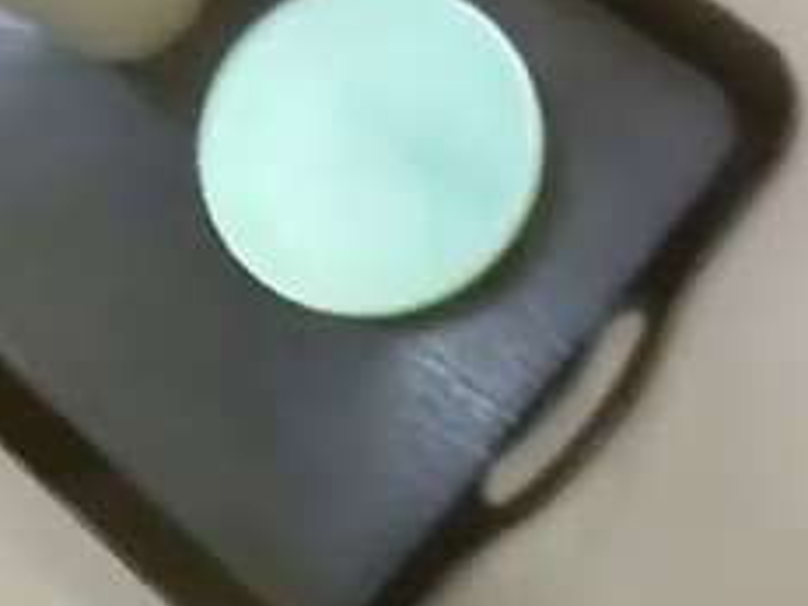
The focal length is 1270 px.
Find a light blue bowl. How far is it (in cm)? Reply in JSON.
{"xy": [372, 138], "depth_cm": 41.0}
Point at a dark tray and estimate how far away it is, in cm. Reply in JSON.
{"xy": [281, 460], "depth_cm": 46.9}
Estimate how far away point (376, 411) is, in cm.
45.8
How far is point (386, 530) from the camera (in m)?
0.46
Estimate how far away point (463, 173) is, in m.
0.40
